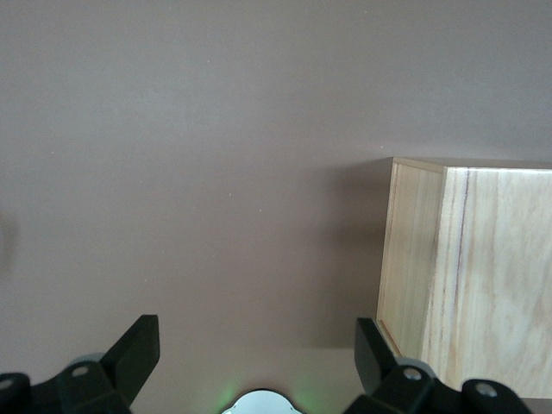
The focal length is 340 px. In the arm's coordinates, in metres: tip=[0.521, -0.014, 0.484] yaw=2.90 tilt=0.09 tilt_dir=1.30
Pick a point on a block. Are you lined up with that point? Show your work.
Block: pixel (464, 305)
Where the gripper would land: (274, 198)
Error right in the picture ≈ 0.268 m
Error up in the picture ≈ -0.129 m
Picture right, in the arm's axes = (cos(yaw), sin(yaw)) = (cos(2.90), sin(2.90)) = (-0.971, 0.239)
Picture up, in the arm's axes = (-sin(yaw), cos(yaw)) = (-0.239, -0.971)
Move = error right × picture right + error up × picture up = 0.268 × (-0.971, 0.239) + (-0.129) × (-0.239, -0.971) = (-0.229, 0.189) m
Target = tip + move = (0.521, -0.014) + (-0.229, 0.189) = (0.292, 0.175) m
Length of the move = √((-0.229)² + 0.189²) = 0.297 m
Lined up (within 0.02 m)? 0.297 ≥ 0.02, so no
